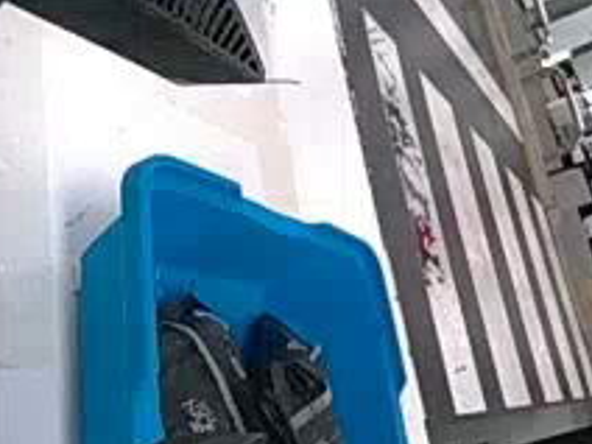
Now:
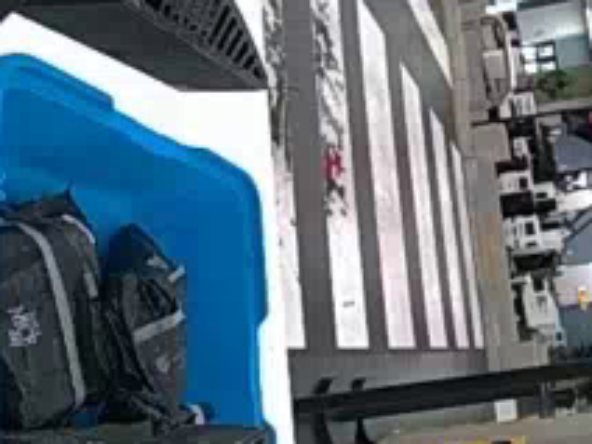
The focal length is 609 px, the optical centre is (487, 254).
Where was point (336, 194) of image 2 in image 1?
[431, 263]
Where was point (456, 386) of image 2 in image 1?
[580, 439]
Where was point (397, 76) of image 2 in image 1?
[470, 141]
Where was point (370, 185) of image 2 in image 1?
[461, 250]
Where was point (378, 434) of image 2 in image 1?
out of view
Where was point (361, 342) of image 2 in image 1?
[478, 406]
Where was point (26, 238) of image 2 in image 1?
[181, 335]
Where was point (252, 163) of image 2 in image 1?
[368, 232]
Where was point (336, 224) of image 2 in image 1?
[436, 293]
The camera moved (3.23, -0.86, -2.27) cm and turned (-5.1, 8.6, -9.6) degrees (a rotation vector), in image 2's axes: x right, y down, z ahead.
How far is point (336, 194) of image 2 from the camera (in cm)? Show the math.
Same point in image 1: (431, 263)
Lens distortion: small
Corrected for the turn = (431, 263) rotated by (5.1, -8.6, 9.6) degrees = (341, 191)
Shift in x = 341 - 336 = 5 px, too small to triangulate
Depth: about 298.7 cm
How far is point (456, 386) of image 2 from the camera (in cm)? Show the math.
Same point in image 1: (580, 439)
Lens distortion: small
Corrected for the turn = (580, 439) rotated by (5.1, -8.6, 9.6) degrees = (461, 385)
Shift in x = 461 - 456 = 5 px, too small to triangulate
Depth: about 171.9 cm
